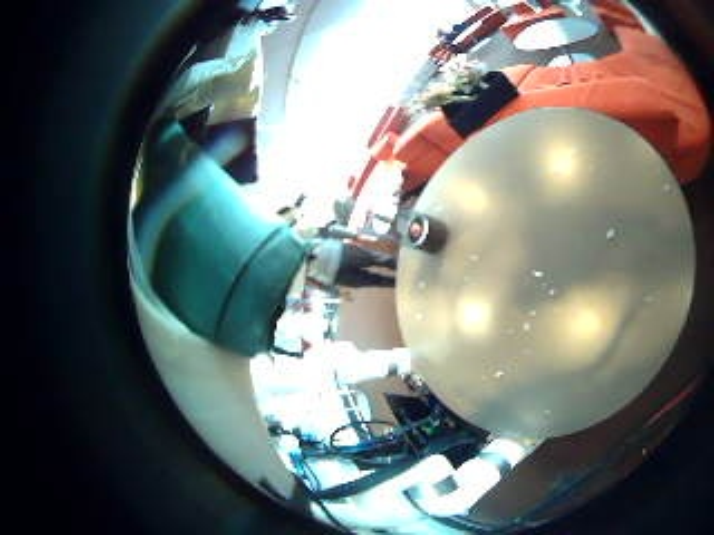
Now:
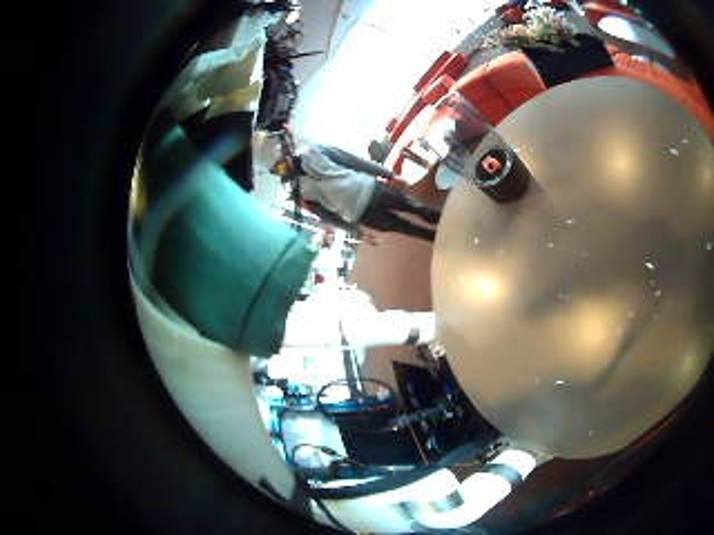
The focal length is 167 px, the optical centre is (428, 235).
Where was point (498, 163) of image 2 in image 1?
[419, 228]
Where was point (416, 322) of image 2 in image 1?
[395, 357]
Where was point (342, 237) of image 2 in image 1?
[321, 299]
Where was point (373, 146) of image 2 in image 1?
[338, 205]
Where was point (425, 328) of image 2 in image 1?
[403, 362]
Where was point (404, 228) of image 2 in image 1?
[376, 281]
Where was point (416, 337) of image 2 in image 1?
[395, 369]
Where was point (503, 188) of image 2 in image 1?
[428, 244]
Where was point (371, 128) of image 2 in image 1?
[333, 188]
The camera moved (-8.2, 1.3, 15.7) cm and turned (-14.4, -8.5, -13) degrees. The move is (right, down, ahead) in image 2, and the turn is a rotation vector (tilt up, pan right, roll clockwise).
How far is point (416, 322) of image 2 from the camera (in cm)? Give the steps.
Same point in image 1: (395, 357)
Lens distortion: too large to triangulate
Estimated depth ≈ 43.6 cm
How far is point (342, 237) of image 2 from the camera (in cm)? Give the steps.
Same point in image 1: (321, 299)
Lens distortion: too large to triangulate
Estimated depth ≈ 448.0 cm
